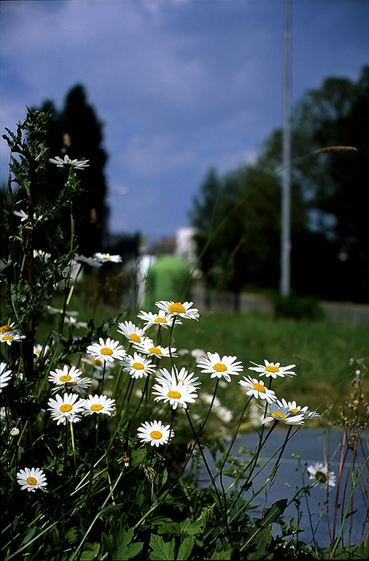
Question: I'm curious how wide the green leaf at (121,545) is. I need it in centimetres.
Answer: ~4.0 centimetres

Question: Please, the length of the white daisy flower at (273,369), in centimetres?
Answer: ~5.2 centimetres

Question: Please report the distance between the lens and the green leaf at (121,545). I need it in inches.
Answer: ~30.4 inches

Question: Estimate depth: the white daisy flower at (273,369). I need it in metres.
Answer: ~0.857 metres

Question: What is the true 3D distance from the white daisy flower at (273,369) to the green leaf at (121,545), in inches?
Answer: ~9.7 inches

